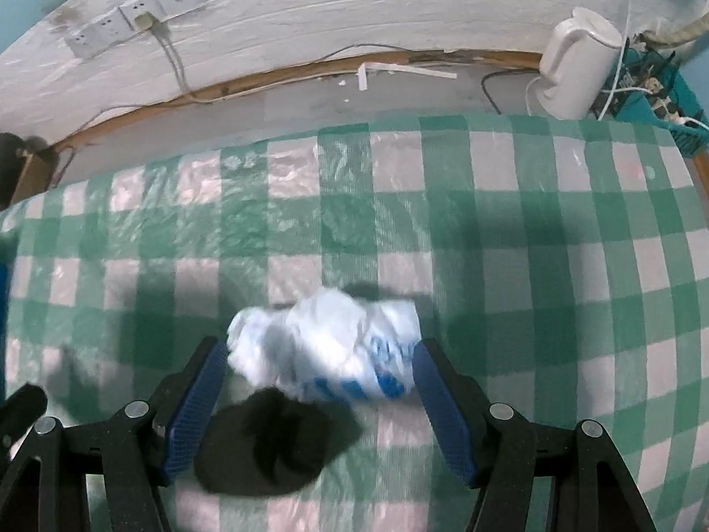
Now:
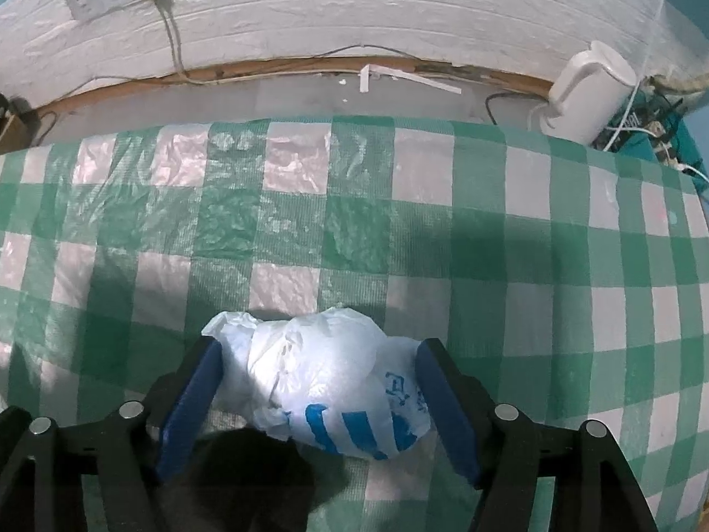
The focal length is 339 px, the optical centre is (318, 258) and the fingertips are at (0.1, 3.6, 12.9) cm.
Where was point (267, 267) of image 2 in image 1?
[279, 259]
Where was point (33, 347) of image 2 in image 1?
[91, 350]
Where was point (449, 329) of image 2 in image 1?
[434, 293]
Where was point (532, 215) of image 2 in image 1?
[501, 188]
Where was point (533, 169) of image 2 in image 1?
[498, 148]
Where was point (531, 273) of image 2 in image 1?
[506, 238]
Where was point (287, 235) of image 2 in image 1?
[293, 231]
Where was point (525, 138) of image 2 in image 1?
[488, 122]
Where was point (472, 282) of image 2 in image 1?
[451, 251]
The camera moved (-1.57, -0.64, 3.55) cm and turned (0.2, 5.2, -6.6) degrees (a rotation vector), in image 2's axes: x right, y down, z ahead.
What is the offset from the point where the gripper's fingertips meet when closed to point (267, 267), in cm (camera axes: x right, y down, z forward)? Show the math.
Same point in image 1: (279, 259)
Lens distortion: small
With the camera's turn undone = (279, 259) rotated by (-0.2, -5.2, 6.6) degrees = (248, 254)
Shift in x = 248 - 267 = -19 px
Pixels from centre = 248 - 318 = -70 px
Depth = (focal length * move right - pixels from centre * move ahead) / shift = (339 * (-1.57) - (-70) * 3.55) / (-19) = (-532.23 - (-248.5)) / (-19) = -283.73 / (-19) = 14.9 cm
Right of the camera = (x - centre x) * depth / focal length = (267 - 318) * 14.9 / 339 = -2.2 cm
Down from the camera = (y - centre y) * depth / focal length = (267 - 258) * 14.9 / 339 = 0.4 cm
From the fingertips = (right, down, depth) - fingertips = (-2.2, 0.4, 14.9) - (0.1, 3.6, 12.9) = (-2.3, -3.2, 2.0) cm
Between the fingers? no
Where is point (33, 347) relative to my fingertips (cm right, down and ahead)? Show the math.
Same point in image 1: (91, 350)
Lens distortion: too large to triangulate
Estimated depth ≈ 13.8 cm
Right of the camera ≈ -16.4 cm
Down from the camera ≈ 5.1 cm
From the fingertips = (right, down, depth) - fingertips = (-16.4, 5.1, 13.8) - (0.1, 3.6, 12.9) = (-16.5, 1.5, 0.9) cm
Between the fingers? no
